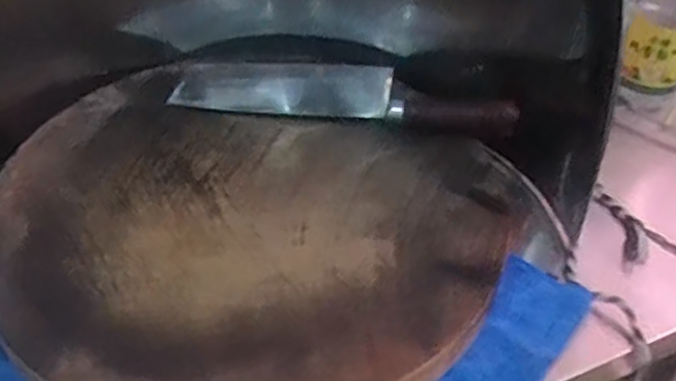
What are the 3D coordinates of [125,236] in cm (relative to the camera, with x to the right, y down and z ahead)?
(-15.2, 3.3, 49.3)

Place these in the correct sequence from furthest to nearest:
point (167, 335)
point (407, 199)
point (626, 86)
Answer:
point (626, 86), point (407, 199), point (167, 335)

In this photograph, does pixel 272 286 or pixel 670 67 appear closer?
pixel 272 286

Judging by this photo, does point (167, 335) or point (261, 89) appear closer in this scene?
point (167, 335)

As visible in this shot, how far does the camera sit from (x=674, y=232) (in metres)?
0.694

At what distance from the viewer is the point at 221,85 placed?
606mm

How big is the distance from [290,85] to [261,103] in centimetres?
2.9

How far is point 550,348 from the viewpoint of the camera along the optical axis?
0.470m

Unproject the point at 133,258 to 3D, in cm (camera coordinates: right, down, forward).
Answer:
(-14.1, 4.7, 47.6)

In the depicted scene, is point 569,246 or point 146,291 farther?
point 569,246

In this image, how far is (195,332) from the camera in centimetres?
42.3

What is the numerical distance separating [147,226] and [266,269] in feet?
0.323

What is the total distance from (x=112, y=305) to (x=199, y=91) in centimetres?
22.7

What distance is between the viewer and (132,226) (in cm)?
50.0

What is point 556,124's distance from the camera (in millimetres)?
620

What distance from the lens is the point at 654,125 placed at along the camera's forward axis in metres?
0.649

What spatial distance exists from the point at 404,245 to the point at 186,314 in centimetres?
15.5

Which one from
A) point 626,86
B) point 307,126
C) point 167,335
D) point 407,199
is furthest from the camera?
point 626,86

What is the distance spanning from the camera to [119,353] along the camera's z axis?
41.7 centimetres

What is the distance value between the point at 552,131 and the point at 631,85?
0.095m

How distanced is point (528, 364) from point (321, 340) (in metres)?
0.144

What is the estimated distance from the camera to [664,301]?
74.6 centimetres

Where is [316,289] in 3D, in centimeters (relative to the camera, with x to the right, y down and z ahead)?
(-1.5, 6.6, 46.1)
